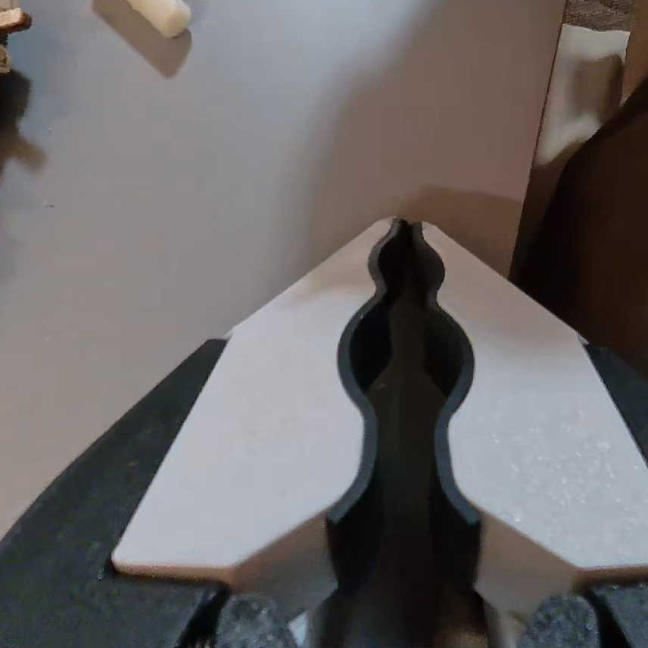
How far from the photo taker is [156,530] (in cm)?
7.3

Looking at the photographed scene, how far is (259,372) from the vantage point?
0.093m

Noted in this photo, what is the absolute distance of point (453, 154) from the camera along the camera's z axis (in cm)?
15.7

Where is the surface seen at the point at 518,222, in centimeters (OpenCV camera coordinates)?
(5.3, -2.7, 15.4)

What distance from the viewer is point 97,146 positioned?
0.153m

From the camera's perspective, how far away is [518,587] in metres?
0.070

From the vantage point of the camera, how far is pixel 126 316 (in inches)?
5.79

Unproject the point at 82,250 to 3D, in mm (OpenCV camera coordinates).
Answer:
(-53, -18, 149)

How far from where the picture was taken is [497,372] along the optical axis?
0.288ft

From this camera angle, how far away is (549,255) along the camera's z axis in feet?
0.520

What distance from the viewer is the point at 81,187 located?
5.97 inches

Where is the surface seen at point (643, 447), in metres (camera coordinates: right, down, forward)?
(0.041, 0.016, 0.074)
